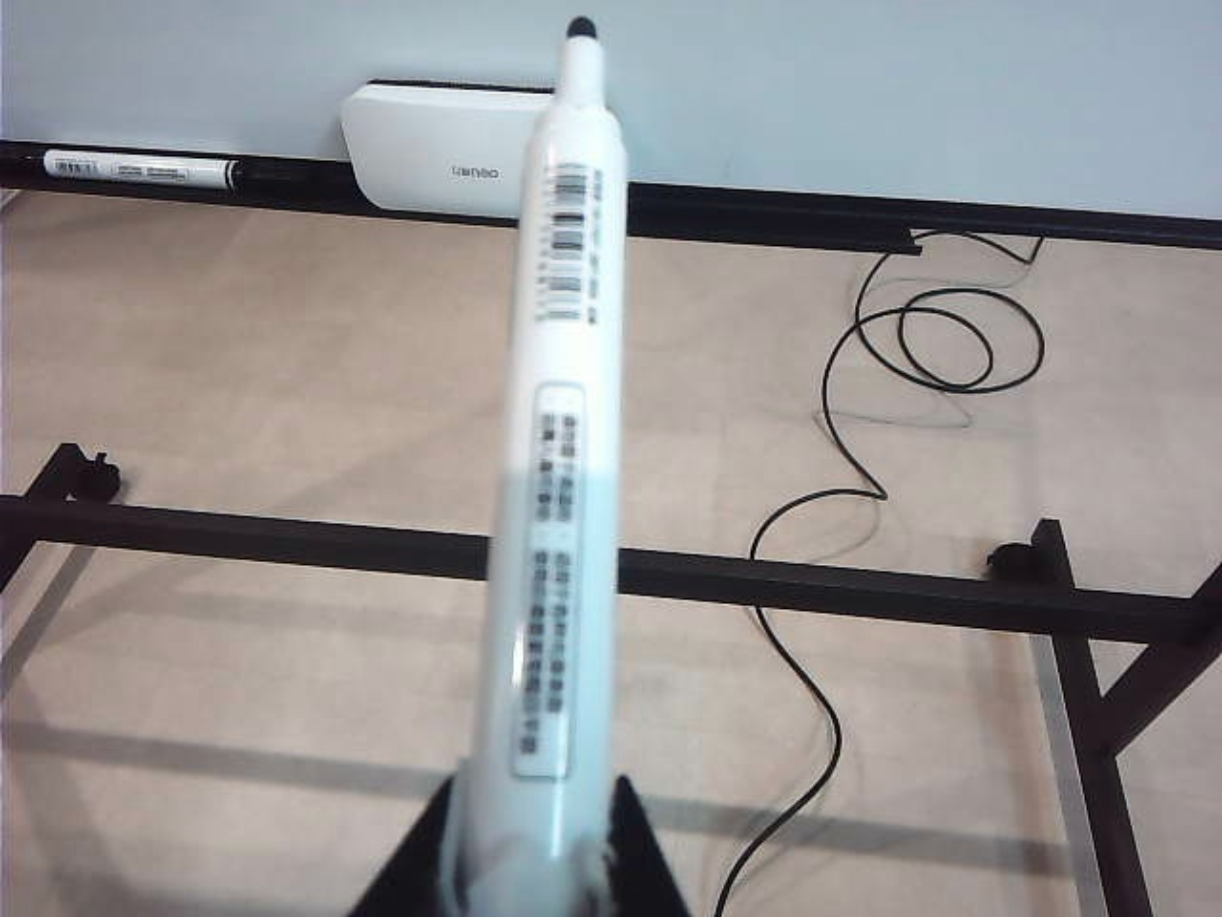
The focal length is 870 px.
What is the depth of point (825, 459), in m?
1.212
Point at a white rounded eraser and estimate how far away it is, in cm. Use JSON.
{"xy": [449, 149], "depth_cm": 41.3}
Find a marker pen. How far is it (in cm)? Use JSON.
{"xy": [560, 383], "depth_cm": 10.5}
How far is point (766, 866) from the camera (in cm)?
86.8
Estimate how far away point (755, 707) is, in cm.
97.6
